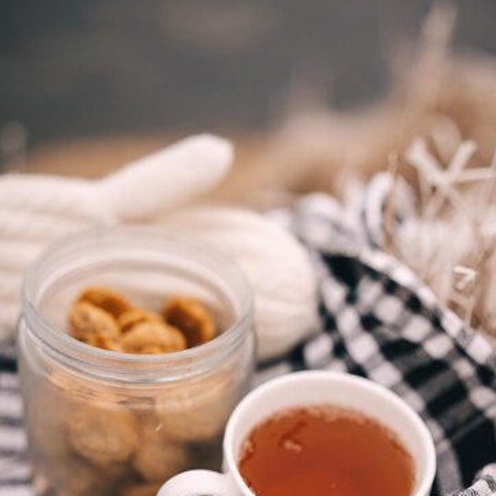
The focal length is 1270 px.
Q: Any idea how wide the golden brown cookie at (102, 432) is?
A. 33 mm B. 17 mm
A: A
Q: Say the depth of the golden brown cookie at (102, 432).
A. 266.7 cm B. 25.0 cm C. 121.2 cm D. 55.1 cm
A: D
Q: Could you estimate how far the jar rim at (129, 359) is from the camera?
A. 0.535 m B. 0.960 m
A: A
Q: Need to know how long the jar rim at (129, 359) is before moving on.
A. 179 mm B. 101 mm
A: B
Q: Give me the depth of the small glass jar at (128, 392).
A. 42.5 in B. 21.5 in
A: B
